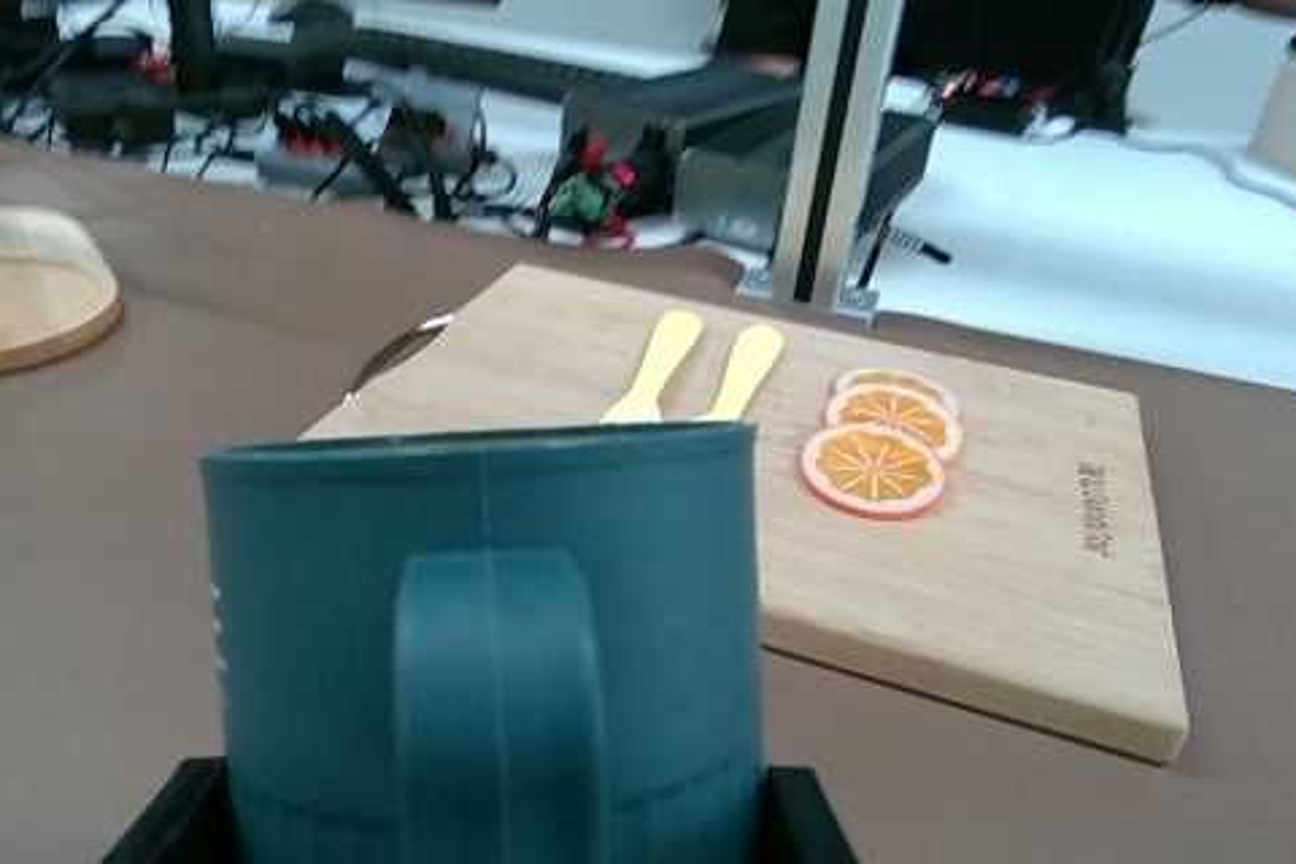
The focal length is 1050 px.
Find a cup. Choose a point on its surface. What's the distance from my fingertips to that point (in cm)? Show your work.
Where the fingertips would meet: pixel (499, 839), depth ≈ 16.4 cm
Cup: pixel (487, 633), depth ≈ 10.3 cm
Ahead = object depth − fingertip depth = 10.3 − 16.4 = -6.1 cm
Right of the fingertips ≈ 0.3 cm
Down from the fingertips ≈ -4.4 cm
Distance = √(ahead² + right² + down²) = √((-6.1)² + 0.3² + (-4.4)²) = 7.5 cm
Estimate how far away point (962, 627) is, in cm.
34.9
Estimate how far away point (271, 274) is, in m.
0.611
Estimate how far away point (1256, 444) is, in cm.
50.2
